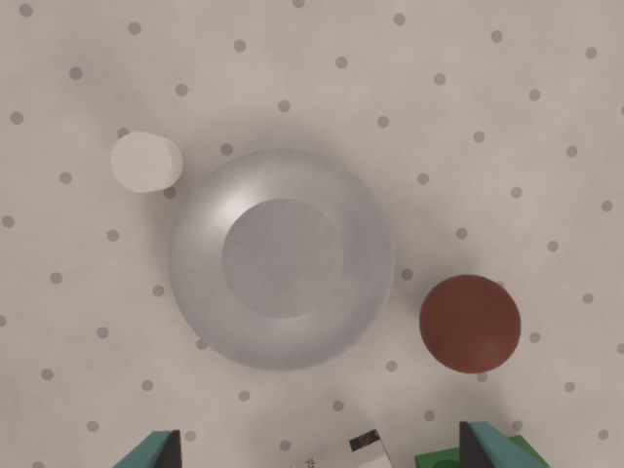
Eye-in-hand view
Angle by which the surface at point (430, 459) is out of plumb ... 1°
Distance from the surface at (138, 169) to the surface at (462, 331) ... 20.8 cm
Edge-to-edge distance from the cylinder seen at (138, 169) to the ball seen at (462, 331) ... 17.4 cm
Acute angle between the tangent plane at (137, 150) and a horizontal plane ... 0°
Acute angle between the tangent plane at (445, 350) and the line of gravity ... 38°
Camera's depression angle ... 82°
